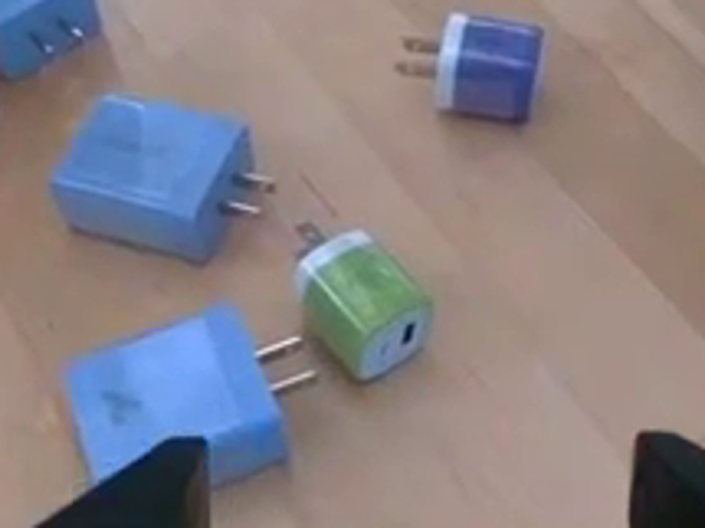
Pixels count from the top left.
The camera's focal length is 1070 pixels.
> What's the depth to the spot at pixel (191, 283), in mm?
roughly 360 mm
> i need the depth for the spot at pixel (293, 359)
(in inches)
roughly 13.4 in
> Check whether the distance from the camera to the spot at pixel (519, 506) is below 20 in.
yes
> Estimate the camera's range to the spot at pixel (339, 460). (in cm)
roughly 31.7 cm
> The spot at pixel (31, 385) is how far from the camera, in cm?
roughly 33.8 cm
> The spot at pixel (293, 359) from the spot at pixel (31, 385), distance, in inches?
roughly 3.3 in
